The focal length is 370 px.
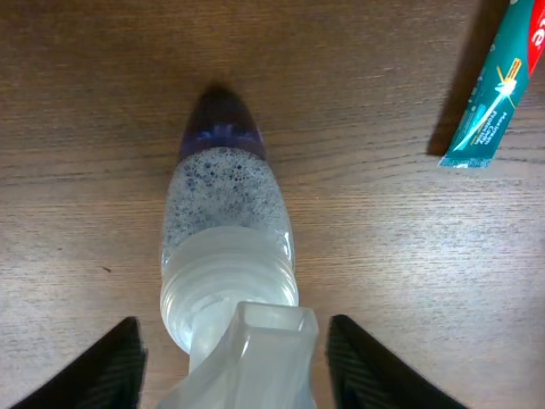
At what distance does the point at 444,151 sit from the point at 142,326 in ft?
0.79

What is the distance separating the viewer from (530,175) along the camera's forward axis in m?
0.25

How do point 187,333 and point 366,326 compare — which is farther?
point 366,326

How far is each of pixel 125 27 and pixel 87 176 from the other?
8.7cm

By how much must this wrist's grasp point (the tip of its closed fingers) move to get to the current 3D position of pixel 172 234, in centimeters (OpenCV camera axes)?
(-2.5, -2.4, 2.9)

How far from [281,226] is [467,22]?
15.9 centimetres

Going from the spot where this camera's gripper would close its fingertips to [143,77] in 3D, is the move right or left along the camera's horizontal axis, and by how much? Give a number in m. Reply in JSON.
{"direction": "left", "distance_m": 0.059}

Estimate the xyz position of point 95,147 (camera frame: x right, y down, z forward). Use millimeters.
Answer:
(-102, -33, 204)

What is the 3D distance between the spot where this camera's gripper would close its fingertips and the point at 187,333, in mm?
21

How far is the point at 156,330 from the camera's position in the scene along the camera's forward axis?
0.27m

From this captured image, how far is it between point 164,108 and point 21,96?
0.08 metres

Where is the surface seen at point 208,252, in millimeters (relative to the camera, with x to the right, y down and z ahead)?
(-19, 14, 107)

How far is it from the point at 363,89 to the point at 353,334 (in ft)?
0.53

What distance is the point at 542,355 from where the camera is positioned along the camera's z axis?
0.33 metres

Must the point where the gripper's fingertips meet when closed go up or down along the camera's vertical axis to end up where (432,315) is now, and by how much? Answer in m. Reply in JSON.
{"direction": "down", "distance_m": 0.052}

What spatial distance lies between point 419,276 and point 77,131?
0.813 ft

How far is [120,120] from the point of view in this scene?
0.20 meters

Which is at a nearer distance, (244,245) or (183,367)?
(244,245)

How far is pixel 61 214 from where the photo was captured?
0.722 ft

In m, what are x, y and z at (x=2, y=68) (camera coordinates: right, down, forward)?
(-0.141, -0.071, 0.180)

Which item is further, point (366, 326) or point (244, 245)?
point (366, 326)

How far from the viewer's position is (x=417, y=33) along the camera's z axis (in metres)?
0.20

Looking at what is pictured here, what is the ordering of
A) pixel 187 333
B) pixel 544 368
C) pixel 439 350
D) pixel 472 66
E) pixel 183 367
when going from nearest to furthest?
pixel 187 333 < pixel 472 66 < pixel 183 367 < pixel 439 350 < pixel 544 368

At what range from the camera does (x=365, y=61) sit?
0.666 feet

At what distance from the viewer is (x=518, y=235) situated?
270mm

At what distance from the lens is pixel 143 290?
0.832 feet

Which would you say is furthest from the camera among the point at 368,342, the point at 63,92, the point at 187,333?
the point at 63,92
